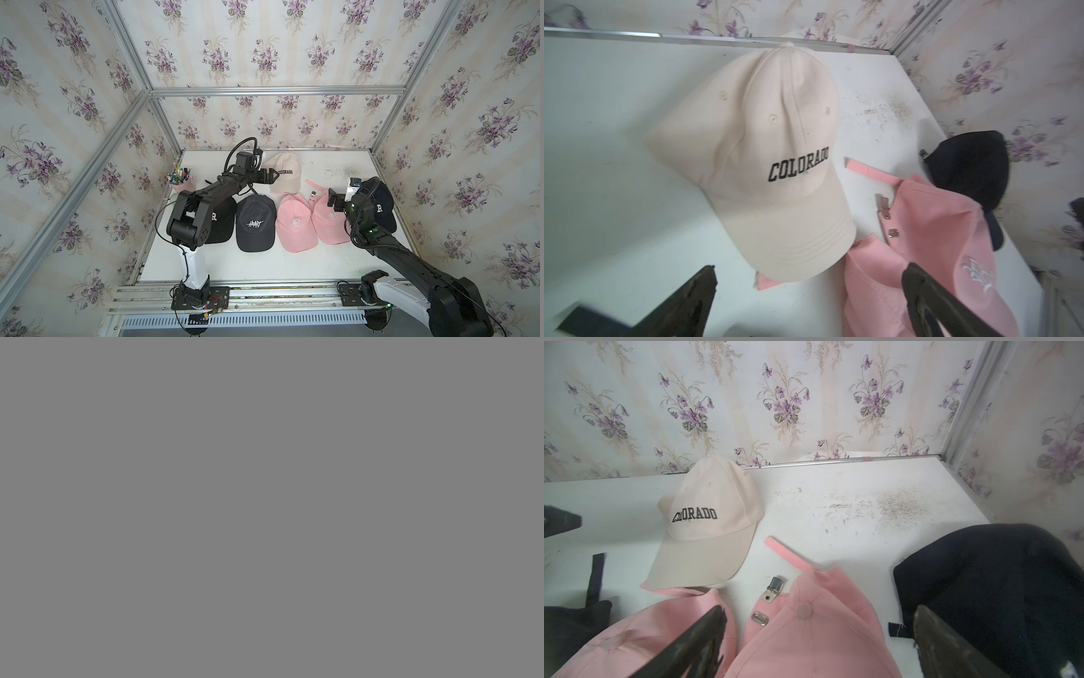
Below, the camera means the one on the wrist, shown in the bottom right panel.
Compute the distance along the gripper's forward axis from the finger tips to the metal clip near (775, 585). 14.3 centimetres
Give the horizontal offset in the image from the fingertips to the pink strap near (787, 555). left by 5.1 centimetres
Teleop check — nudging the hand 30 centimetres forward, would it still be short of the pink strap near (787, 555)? no
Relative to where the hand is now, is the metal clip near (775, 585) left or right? left
